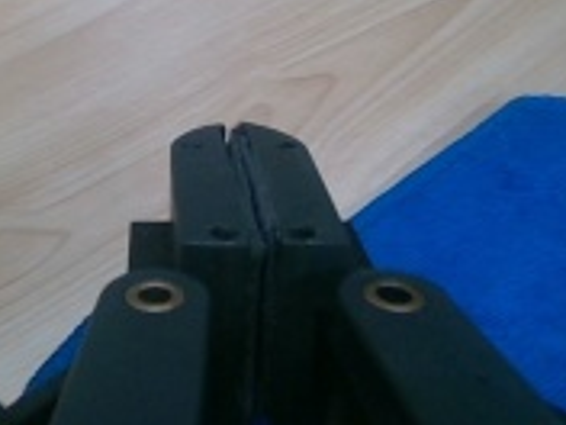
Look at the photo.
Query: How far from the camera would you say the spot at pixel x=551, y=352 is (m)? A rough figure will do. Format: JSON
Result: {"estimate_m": 0.19}
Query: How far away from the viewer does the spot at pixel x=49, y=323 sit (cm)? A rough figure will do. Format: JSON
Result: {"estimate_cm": 17}
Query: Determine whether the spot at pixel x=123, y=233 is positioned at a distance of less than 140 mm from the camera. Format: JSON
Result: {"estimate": false}
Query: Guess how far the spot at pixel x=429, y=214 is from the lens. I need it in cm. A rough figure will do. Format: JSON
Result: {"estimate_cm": 20}
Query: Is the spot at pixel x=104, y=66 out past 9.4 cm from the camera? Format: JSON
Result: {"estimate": true}
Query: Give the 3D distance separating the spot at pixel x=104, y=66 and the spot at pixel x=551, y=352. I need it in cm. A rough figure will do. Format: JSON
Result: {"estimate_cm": 15}
